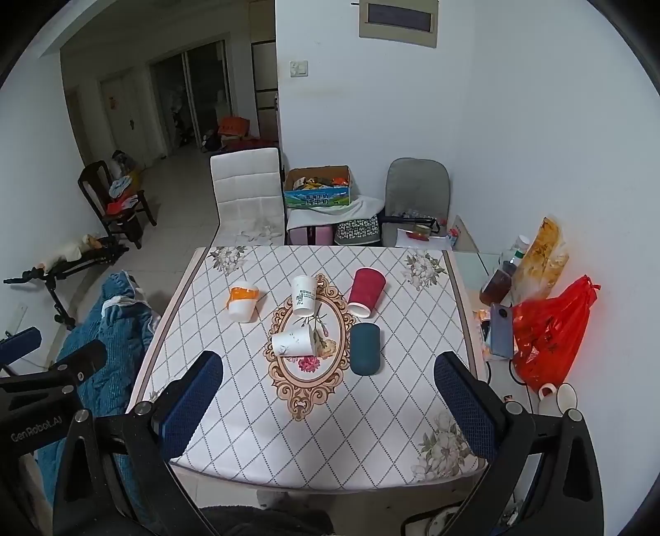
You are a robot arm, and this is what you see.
Q: What's the depth to the spot at pixel (159, 365), in inches?
A: 19.0
Q: how far away is the spot at pixel (222, 146) from the camera in this shot
Measure in inches.
A: 131.4
Q: What depth would a depth sensor at the camera report for the spot at pixel (337, 309), in inches?
A: 23.8
Q: When you look at this picture and think about how far things are from the camera, which would you say is nearer, the spot at pixel (474, 255) or the spot at pixel (458, 383)?
A: spot at pixel (458, 383)
Q: depth from camera for the spot at pixel (331, 123)
Measure in inches.
A: 45.1
Q: From where this photo was taken, how far away is the spot at pixel (125, 377), in inches?
A: 27.8
